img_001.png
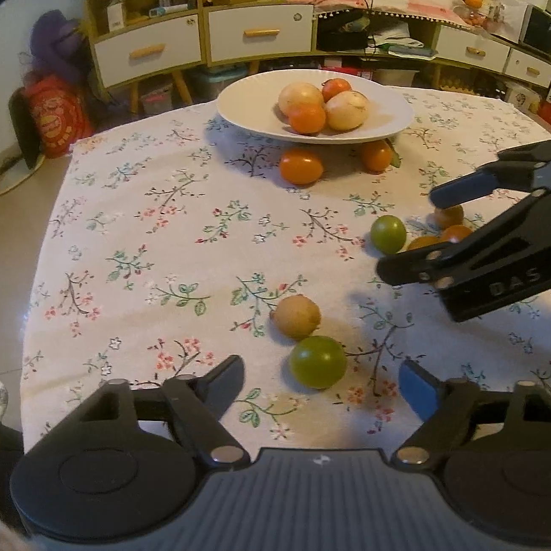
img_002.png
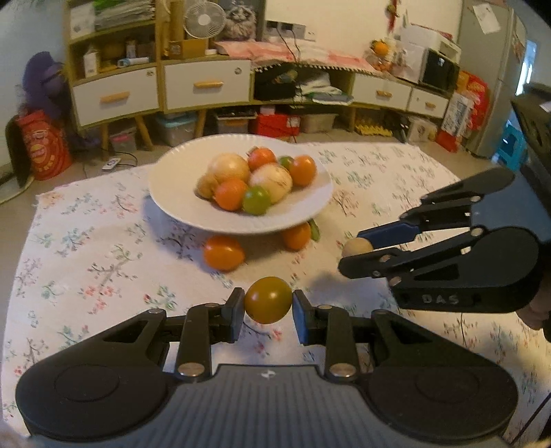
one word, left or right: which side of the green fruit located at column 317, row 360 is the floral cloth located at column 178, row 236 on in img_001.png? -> Left
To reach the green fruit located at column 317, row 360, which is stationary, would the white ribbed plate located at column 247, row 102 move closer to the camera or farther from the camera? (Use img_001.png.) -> Closer
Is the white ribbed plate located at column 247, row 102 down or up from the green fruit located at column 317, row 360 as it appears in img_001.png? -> Up
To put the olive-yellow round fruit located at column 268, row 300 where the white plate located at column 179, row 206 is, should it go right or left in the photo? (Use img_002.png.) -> Left
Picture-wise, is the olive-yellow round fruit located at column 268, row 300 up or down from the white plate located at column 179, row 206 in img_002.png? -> Down
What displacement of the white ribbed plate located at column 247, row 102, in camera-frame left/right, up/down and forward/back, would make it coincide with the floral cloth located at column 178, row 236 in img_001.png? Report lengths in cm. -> Left: 2.6 cm; down: 16.8 cm; back: 7.9 cm
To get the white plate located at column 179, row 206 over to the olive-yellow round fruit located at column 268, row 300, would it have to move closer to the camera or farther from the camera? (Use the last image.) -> Closer
